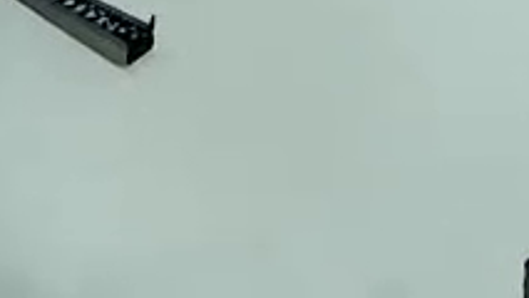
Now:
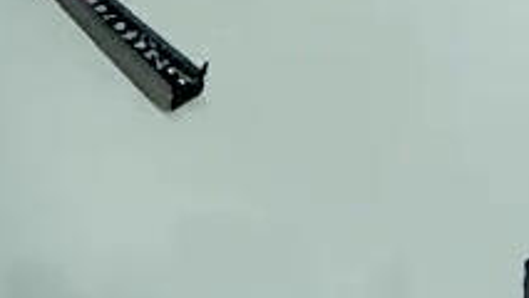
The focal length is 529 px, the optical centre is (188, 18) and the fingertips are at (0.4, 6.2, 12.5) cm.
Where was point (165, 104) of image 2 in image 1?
[121, 60]
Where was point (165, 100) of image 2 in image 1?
[120, 56]
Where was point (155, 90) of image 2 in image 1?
[109, 49]
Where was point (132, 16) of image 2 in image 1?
out of view
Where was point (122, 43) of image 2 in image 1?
[74, 16]
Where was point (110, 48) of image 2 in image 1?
[62, 21]
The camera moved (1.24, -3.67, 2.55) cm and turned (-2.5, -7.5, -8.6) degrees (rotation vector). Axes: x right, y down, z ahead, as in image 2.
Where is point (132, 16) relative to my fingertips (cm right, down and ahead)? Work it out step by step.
Match in image 1: out of view, so can't triangulate
Depth by eye ≈ 32.2 cm
Right of the camera = (x − centre x) × depth / focal length = (132 − 188) × 32.2 / 529 = -3.4 cm
Down from the camera = (y − centre y) × depth / focal length = (16 − 18) × 32.2 / 529 = -0.1 cm
From the fingertips = (right, down, depth) − fingertips = (-3.4, -0.1, 32.2) − (0.4, 6.2, 12.5) = (-3.8, -6.3, 19.7) cm
Between the fingers? no
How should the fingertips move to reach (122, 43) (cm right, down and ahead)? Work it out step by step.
Match in image 1: (74, 16)
Lens distortion: small
Corrected for the turn = (74, 16) rotated by (2.5, 7.5, 8.6) degrees = (148, -18)
Shift in y = -18 − 43 = -61 px
Pixels from centre = -18 − 18 = -36 px
Depth = (focal length × move down − pixels from centre × move ahead) / shift = (529 × (-3.67) − (-36) × 2.55) / (-61) = (-1941.43 − (-91.8)) / (-61) = -1849.63 / (-61) = 30.3 cm
Right of the camera = (x − centre x) × depth / focal length = (122 − 188) × 30.3 / 529 = -3.8 cm
Down from the camera = (y − centre y) × depth / focal length = (43 − 18) × 30.3 / 529 = 1.4 cm
From the fingertips = (right, down, depth) − fingertips = (-3.8, 1.4, 30.3) − (0.4, 6.2, 12.5) = (-4.2, -4.8, 17.8) cm
Between the fingers? no
